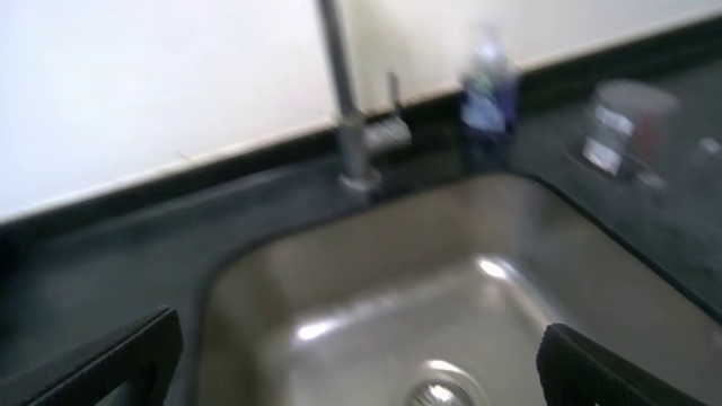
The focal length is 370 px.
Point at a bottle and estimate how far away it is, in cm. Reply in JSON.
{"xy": [490, 79], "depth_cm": 52.5}
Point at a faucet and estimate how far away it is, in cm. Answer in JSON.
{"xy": [362, 140], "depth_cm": 47.1}
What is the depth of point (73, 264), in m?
0.472
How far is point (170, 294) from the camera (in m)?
0.405
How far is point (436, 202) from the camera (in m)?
0.480
